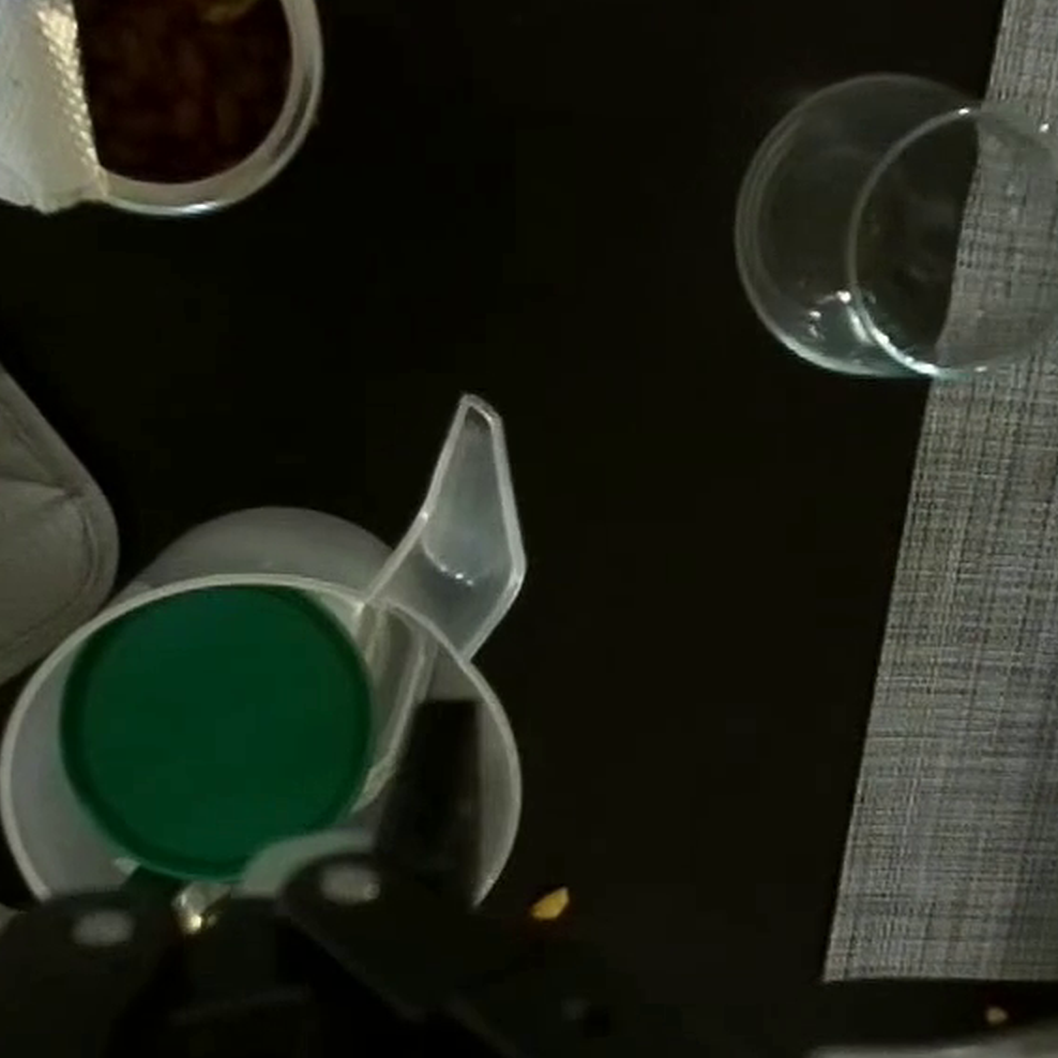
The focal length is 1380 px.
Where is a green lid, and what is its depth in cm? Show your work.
Location: (212, 713)
Opposite edges: (81, 799), (357, 651)
Size in the image = √((357 − 81)² + (799 − 651)²) = 313 px
True size ≈ 8.7 cm
Distance from the camera = focal length × true size / size in the image = 1380 × 8.7 / 313 = 38.4 cm
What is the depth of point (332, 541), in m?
0.42
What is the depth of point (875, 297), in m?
0.46
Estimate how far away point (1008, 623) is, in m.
0.53
